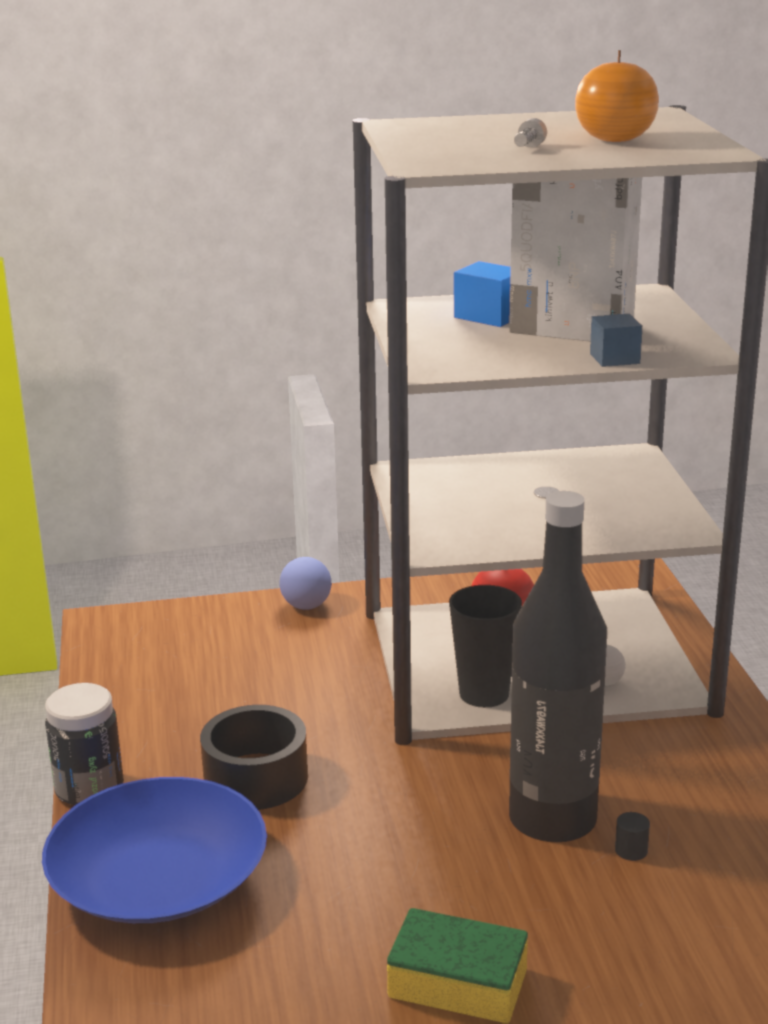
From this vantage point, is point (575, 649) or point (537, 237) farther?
point (537, 237)

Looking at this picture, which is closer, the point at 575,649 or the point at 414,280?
the point at 575,649

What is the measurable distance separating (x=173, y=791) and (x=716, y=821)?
46.6 cm

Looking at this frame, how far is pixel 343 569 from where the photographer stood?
3.67m

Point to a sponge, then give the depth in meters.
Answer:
(458, 964), 1.056 meters

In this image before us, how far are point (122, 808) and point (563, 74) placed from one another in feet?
8.70

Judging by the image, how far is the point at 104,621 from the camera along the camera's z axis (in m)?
1.59

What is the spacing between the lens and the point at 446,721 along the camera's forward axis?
1387mm

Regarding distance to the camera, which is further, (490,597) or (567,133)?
(490,597)

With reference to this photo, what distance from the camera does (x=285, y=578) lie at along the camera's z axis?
62.15 inches

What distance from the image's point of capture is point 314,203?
11.430 ft

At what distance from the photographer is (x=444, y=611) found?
1576 mm

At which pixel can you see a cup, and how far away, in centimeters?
[484,642], 136.7 centimeters

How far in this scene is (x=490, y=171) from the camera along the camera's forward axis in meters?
1.16

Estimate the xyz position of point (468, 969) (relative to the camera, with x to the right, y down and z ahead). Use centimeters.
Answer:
(6.0, 32.7, 105.2)

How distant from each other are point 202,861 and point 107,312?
2.45 m

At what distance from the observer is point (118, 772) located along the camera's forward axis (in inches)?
51.05

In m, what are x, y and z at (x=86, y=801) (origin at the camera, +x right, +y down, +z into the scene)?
(-0.251, 0.244, 1.242)

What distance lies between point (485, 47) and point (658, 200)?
23.49 inches
